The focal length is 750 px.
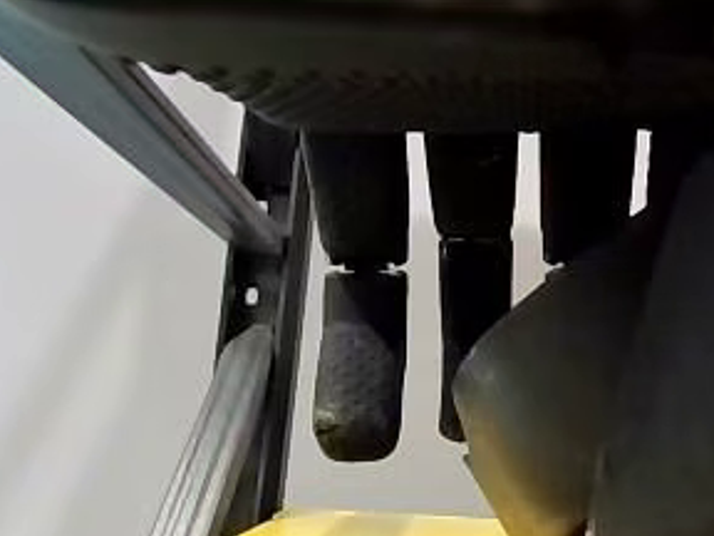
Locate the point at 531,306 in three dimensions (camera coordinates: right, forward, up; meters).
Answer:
(0.021, 0.088, -0.005)

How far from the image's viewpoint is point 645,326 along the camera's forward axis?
0.227 feet

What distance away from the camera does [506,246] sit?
0.525ft

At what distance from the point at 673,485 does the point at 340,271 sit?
4.05 inches

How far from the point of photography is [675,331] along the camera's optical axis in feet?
0.210

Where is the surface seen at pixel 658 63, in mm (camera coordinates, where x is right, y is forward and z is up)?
(25, 60, 18)

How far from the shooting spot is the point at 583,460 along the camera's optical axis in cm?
8.6

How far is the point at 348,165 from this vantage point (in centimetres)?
14.3

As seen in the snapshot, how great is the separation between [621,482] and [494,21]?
1.90 inches

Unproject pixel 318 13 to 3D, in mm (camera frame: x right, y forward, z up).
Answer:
(-3, 59, 19)

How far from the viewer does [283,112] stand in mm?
97

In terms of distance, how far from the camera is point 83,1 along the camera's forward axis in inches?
2.48

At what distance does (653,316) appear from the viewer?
0.222ft

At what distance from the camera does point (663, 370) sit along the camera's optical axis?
0.218ft
